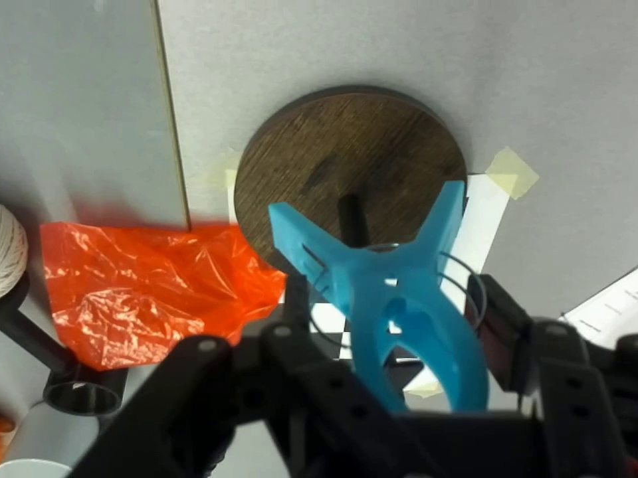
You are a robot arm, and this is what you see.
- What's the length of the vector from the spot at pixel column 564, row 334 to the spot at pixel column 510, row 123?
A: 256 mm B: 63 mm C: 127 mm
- A
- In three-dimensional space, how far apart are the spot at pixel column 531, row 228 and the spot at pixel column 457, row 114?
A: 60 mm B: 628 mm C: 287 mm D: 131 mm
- D
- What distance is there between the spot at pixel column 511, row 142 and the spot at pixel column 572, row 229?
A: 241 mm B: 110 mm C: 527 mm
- B
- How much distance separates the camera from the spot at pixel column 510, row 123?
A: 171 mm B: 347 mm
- B
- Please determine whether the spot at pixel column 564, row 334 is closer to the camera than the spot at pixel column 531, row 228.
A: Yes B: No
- A
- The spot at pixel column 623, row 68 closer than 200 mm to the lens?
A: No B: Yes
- A
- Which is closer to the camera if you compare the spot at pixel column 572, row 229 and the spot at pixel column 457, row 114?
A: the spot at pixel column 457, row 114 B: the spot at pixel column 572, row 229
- A
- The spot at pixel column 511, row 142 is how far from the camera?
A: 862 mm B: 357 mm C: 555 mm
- B
